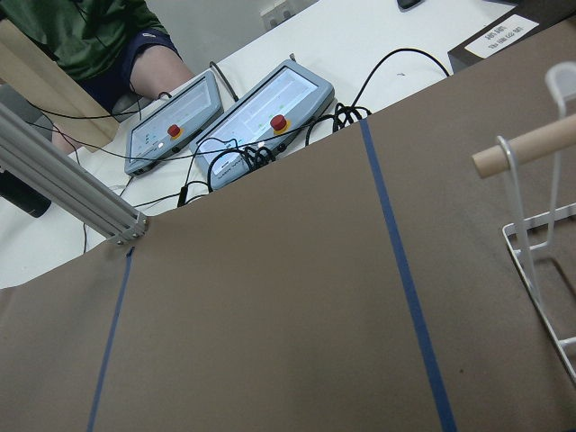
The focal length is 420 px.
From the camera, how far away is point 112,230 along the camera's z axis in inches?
25.17

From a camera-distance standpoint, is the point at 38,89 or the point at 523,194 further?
the point at 38,89

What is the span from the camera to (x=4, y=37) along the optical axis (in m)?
1.057

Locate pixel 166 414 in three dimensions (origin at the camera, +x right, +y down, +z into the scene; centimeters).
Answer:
(-12.9, 20.9, 43.5)

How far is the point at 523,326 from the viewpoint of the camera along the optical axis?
0.310 m

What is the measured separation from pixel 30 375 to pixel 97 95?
1.165 metres

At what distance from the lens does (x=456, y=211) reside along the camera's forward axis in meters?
0.397

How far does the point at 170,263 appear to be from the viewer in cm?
58.2

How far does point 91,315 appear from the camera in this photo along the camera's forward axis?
60.9cm

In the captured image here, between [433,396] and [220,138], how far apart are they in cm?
68.1

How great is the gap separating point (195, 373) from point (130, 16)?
1.374 meters

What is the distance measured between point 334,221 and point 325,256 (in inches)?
1.80

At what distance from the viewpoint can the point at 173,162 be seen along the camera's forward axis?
98.1 centimetres

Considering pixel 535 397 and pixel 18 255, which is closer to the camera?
pixel 535 397

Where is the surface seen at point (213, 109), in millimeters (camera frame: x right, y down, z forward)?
(-175, -245, 967)

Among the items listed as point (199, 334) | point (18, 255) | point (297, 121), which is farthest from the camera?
point (18, 255)

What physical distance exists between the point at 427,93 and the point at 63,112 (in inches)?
42.55

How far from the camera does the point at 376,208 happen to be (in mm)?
450

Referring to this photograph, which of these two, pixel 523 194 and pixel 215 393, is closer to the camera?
pixel 523 194

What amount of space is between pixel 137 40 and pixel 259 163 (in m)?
0.990

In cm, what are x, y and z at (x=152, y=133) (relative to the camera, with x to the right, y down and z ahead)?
(-35.3, -21.0, 107.7)

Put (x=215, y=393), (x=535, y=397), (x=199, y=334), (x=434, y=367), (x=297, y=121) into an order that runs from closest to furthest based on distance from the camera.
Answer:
1. (x=535, y=397)
2. (x=434, y=367)
3. (x=215, y=393)
4. (x=199, y=334)
5. (x=297, y=121)

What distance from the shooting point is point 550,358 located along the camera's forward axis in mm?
290
